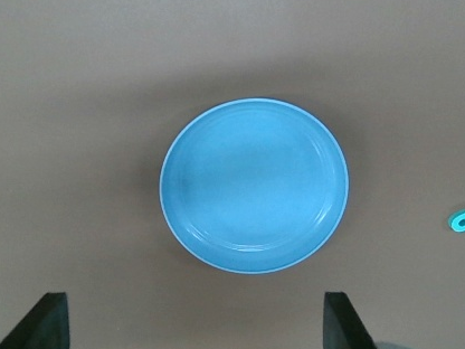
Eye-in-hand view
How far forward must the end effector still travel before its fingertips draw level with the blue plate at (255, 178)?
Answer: 307 millimeters
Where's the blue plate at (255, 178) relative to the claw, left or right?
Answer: Right
